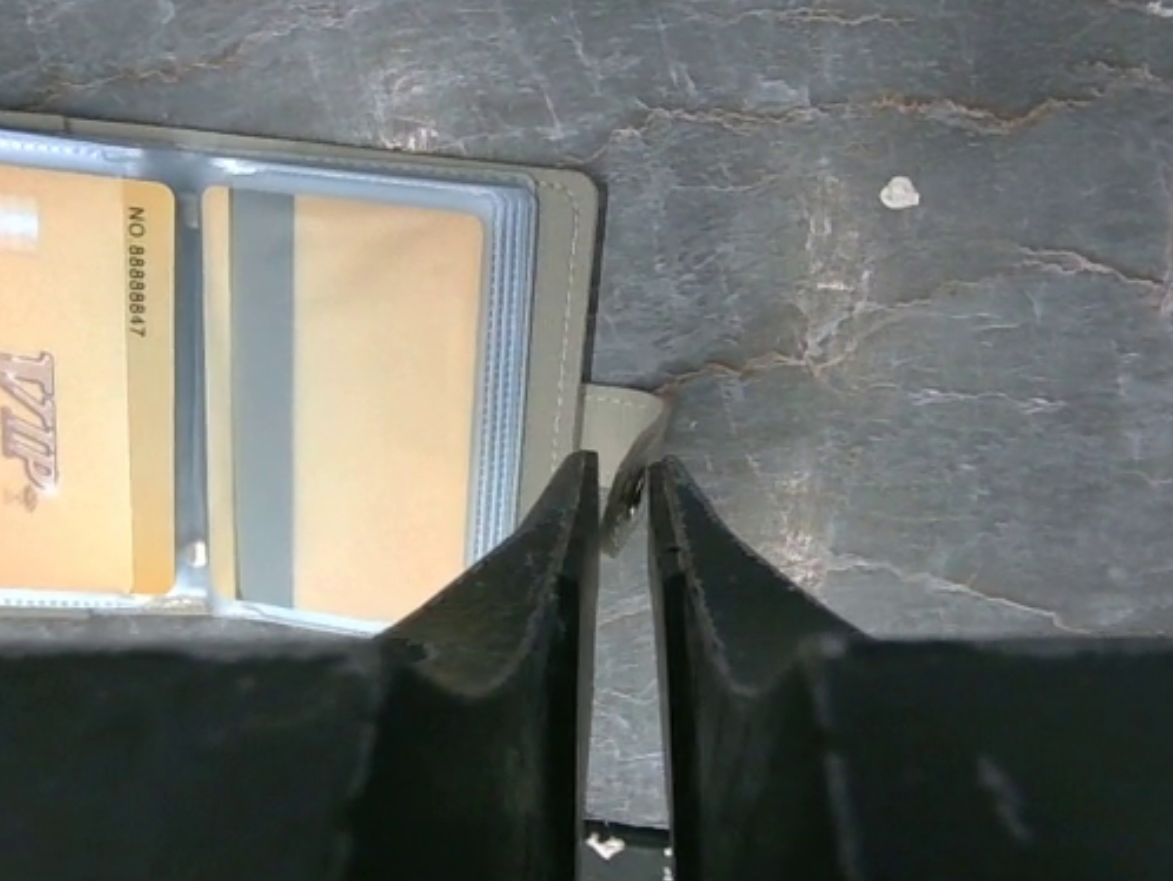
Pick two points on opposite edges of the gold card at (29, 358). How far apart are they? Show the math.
Actual size ~ 8.7 cm
Edge pixels: (29, 168), (29, 587)
Size in pixels = 587 - 168 = 419 px
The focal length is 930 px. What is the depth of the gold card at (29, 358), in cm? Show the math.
Distance from the camera = focal length * actual size / size in pixels = 930 * 8.7 / 419 = 19.3 cm
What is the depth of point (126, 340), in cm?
18.0
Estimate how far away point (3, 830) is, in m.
0.03
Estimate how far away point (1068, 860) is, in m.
0.03
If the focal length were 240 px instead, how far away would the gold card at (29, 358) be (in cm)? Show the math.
Distance from the camera = focal length * actual size / size in pixels = 240 * 8.7 / 419 = 5.0 cm
